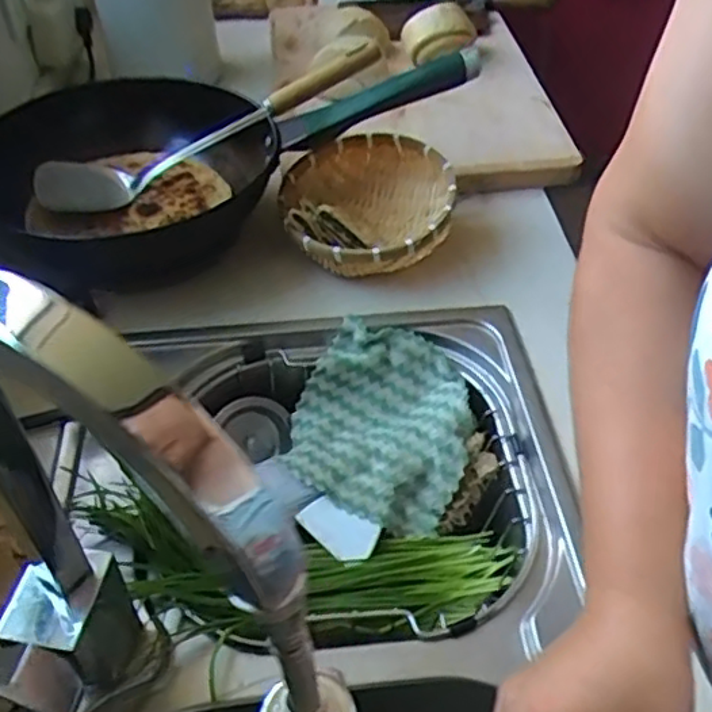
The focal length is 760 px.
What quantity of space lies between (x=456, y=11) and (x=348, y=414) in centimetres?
65.0

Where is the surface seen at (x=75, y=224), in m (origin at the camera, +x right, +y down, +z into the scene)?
(-0.276, -0.130, 0.743)

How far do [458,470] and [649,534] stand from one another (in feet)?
0.945

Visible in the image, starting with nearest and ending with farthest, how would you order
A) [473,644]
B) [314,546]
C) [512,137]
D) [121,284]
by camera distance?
[473,644] → [314,546] → [121,284] → [512,137]

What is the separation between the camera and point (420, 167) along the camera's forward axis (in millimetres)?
778

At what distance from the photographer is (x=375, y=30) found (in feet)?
3.477

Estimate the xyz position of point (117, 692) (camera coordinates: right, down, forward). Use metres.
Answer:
(-0.152, 0.214, 0.481)

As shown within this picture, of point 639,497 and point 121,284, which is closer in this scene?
point 639,497

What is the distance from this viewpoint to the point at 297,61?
1.167m

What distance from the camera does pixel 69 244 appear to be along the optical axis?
2.181 ft

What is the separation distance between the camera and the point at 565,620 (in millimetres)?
516

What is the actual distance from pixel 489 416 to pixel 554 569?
15.1 centimetres

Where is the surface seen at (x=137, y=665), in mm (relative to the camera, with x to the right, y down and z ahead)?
(-141, 199, 488)

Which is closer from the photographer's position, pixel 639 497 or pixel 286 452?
pixel 639 497

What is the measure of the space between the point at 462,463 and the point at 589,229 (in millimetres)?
273

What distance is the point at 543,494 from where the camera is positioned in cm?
58.9

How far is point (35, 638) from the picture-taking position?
0.409 meters

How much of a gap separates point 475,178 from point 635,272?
444mm

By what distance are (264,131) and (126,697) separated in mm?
563

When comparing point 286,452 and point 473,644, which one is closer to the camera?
point 473,644

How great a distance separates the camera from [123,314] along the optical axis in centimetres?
78.1

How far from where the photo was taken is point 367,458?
64.9cm

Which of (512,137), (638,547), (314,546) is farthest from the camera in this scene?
(512,137)
